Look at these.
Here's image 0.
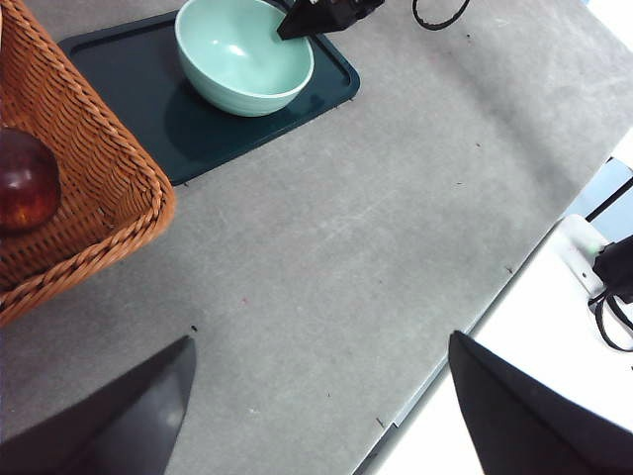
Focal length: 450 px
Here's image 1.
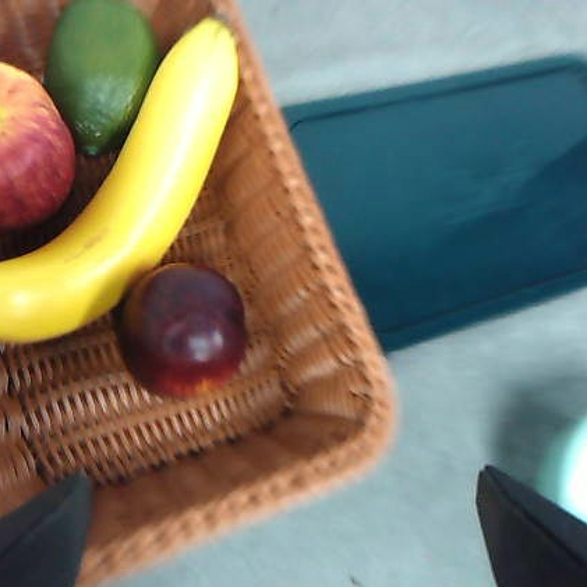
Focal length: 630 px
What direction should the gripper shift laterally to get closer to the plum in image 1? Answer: Left
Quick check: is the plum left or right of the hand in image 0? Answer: Left
